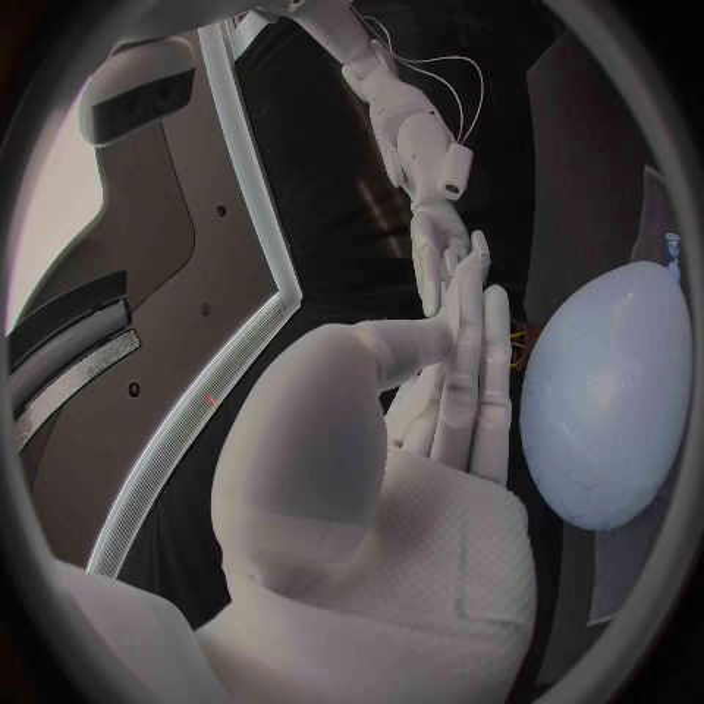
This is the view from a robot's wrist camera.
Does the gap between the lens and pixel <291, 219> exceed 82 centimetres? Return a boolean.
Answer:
true
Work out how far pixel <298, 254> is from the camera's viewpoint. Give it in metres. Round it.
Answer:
1.48 metres
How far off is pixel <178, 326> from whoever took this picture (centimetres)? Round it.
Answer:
92 centimetres
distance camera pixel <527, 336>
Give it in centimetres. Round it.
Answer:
31 centimetres
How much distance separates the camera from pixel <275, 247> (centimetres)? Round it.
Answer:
138 centimetres
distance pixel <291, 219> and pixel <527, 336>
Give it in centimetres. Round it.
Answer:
151 centimetres
